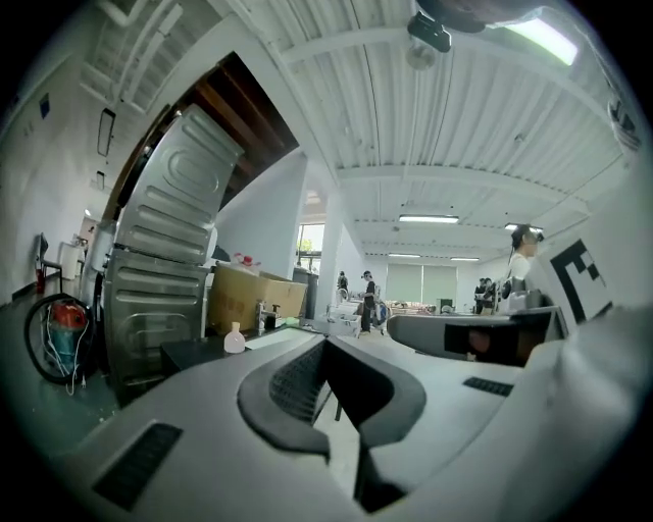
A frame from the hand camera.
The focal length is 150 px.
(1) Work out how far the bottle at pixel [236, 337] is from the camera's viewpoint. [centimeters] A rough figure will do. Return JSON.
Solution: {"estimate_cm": 48}
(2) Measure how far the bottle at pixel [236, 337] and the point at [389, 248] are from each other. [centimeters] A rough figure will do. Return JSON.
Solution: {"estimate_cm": 494}
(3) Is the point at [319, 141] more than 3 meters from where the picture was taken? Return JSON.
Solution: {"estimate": false}
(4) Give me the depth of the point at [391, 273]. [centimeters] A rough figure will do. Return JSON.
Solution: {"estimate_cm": 523}
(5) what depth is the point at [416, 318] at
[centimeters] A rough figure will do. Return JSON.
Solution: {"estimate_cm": 11}
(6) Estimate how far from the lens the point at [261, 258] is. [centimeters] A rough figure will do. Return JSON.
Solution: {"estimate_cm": 163}
